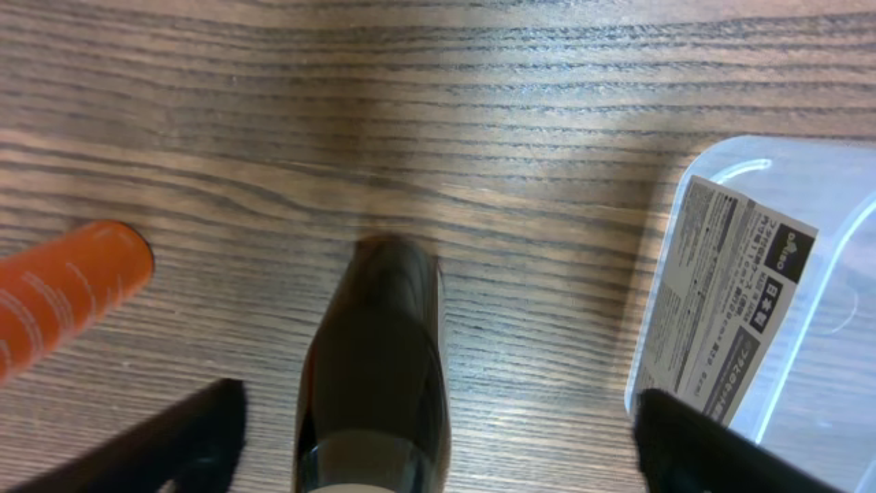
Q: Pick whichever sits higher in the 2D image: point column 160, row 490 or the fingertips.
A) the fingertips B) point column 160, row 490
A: A
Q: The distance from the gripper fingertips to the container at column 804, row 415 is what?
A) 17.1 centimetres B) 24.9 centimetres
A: A
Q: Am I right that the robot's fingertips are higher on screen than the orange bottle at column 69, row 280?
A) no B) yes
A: A
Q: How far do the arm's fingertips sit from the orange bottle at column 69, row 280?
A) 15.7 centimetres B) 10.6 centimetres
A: B
